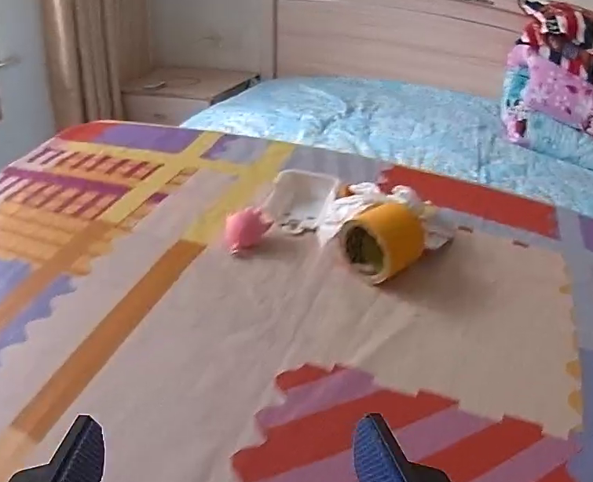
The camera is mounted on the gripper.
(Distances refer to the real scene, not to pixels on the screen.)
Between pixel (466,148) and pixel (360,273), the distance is 1.12m.
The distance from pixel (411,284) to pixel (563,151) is 1.33m.
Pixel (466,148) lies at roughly 1.33m from the camera.
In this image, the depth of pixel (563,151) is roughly 1.36m.
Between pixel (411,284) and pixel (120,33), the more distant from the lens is pixel (120,33).
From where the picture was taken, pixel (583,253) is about 0.38m away.
